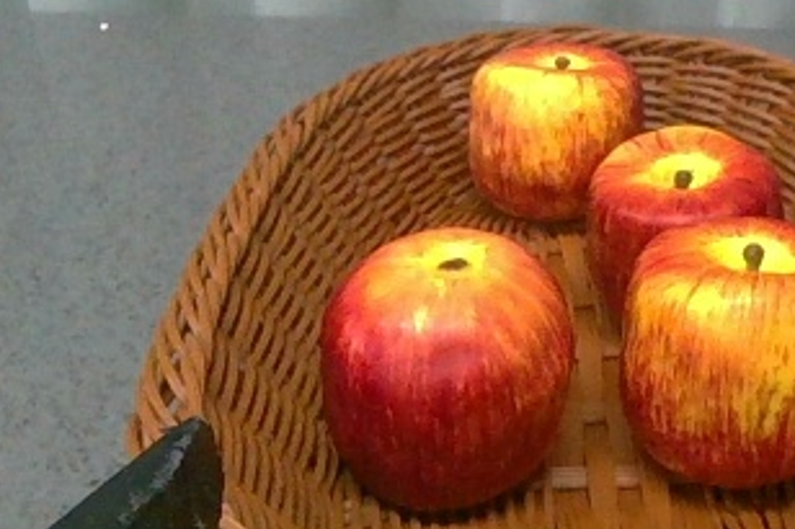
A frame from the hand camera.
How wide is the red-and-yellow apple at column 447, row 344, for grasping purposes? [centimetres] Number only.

6.4

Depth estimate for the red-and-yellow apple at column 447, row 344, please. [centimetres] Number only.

25.4

